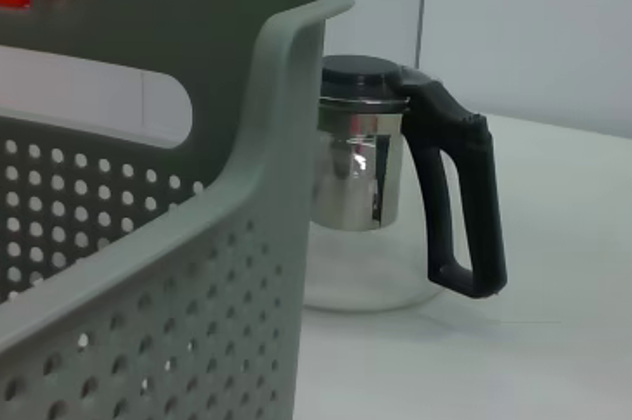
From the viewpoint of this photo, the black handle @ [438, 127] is 51cm away.
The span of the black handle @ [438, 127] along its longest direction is 11cm.
